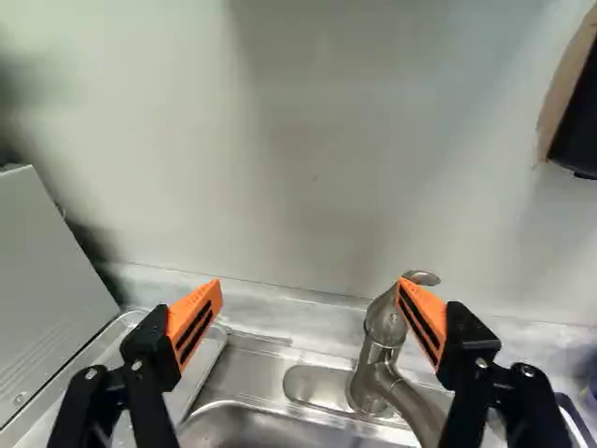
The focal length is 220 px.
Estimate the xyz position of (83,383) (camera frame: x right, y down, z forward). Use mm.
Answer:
(-99, 66, 94)

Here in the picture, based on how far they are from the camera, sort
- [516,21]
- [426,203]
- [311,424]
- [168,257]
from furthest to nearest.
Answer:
[168,257]
[311,424]
[426,203]
[516,21]

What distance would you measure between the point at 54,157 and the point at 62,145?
1.41 inches

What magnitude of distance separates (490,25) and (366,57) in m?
0.109

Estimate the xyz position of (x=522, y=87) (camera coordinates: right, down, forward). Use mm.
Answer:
(206, -140, 204)

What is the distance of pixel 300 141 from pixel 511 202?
261 mm

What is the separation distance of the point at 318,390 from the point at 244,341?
16.0 centimetres

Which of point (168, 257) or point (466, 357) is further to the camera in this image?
point (168, 257)

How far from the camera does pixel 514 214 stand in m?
0.266

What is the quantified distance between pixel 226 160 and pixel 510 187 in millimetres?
351

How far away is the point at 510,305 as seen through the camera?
0.333 metres

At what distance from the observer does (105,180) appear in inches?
14.13

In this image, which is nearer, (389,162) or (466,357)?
(466,357)

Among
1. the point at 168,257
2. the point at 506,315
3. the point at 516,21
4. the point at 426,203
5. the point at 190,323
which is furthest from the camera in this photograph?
the point at 168,257

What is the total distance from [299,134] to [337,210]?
109 millimetres

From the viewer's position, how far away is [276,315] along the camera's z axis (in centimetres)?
40.8

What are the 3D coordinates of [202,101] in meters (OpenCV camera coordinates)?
(-0.127, -0.161, 0.268)

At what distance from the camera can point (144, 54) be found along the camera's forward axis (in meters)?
0.252

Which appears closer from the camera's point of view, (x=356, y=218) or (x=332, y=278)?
(x=356, y=218)

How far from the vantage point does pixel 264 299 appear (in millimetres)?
397

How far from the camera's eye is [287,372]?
36.6 centimetres

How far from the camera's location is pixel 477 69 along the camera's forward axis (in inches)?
8.08

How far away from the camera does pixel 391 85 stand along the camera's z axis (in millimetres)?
226
